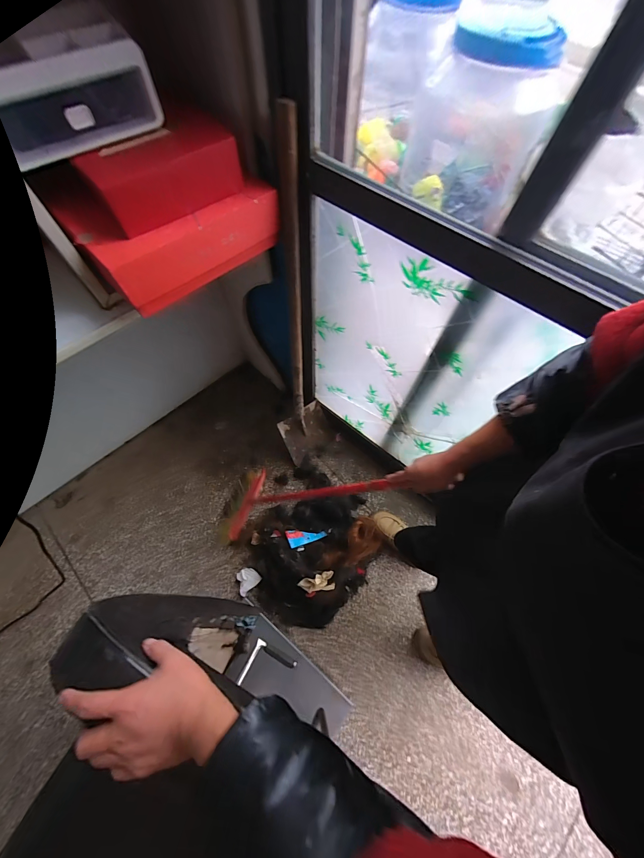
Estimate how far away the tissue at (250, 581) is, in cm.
102.1
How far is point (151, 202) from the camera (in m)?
0.443
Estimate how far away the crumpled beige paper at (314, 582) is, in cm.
97.0
